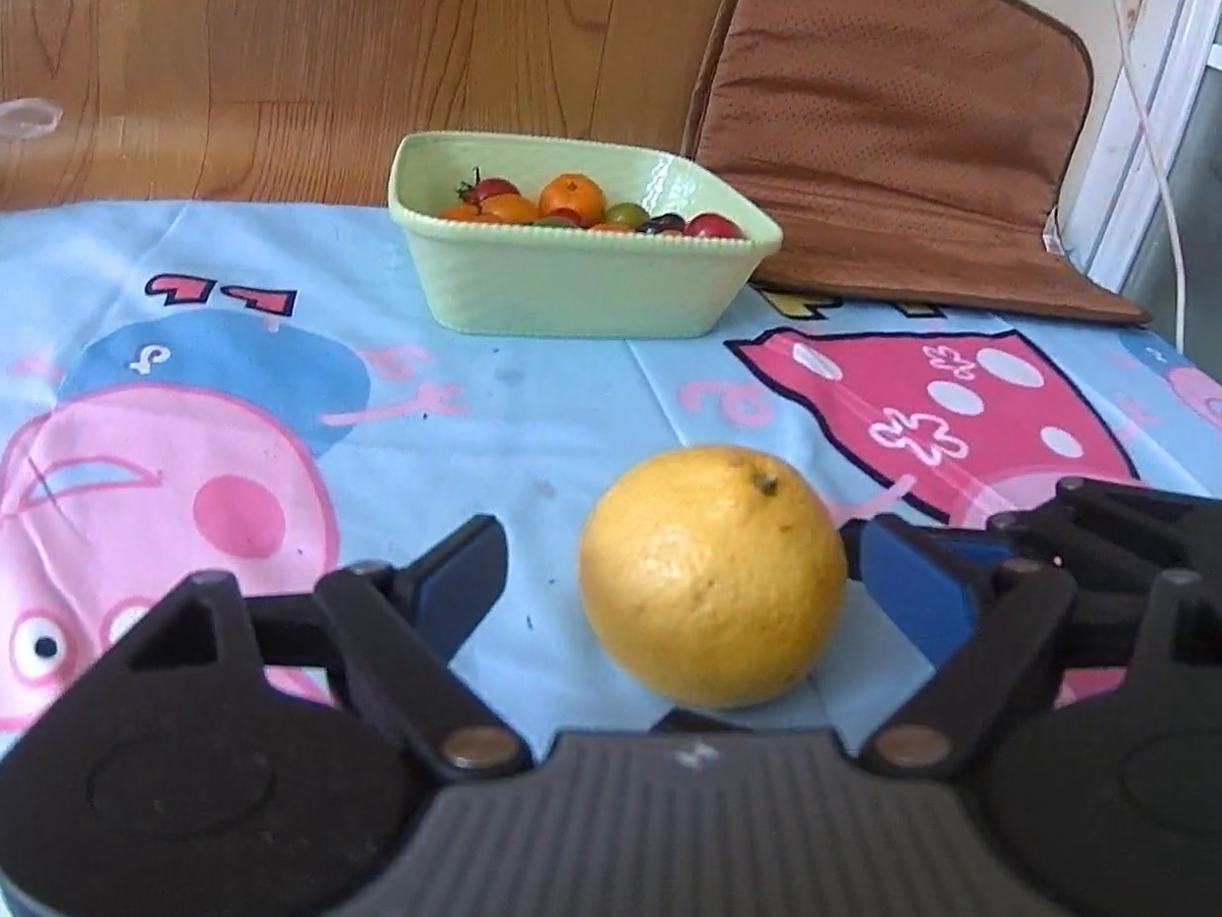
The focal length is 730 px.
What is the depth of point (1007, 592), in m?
0.100
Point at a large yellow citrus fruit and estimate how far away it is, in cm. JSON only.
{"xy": [713, 562], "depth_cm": 15.2}
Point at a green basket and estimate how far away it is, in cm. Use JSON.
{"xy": [489, 278], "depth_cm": 28.2}
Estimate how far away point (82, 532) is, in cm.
15.6
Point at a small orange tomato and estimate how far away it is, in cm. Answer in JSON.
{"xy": [577, 194], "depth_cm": 40.3}
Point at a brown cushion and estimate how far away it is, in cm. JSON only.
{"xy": [882, 100], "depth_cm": 52.3}
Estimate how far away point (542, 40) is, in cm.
44.6
